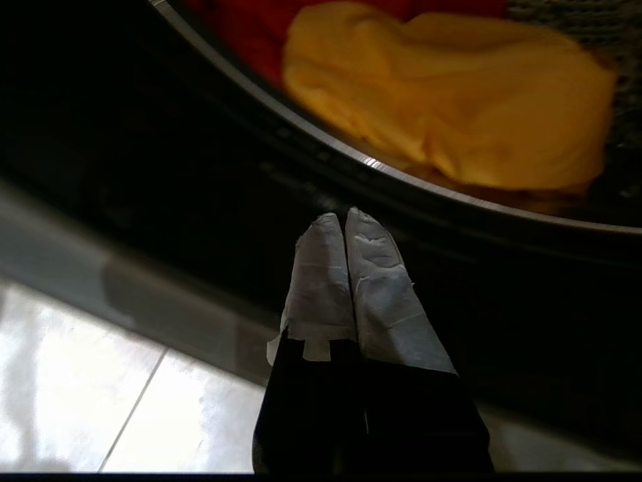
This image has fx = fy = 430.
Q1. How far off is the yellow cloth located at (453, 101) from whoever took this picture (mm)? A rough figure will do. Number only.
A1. 213

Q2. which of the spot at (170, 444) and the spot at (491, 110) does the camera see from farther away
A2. spot at (170, 444)

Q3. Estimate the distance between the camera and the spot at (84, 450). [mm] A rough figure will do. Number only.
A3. 475

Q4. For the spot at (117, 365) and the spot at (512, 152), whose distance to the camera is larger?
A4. spot at (117, 365)

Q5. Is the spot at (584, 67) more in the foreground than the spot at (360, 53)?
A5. yes

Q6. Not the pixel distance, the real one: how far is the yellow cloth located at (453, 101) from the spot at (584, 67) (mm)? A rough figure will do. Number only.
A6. 55

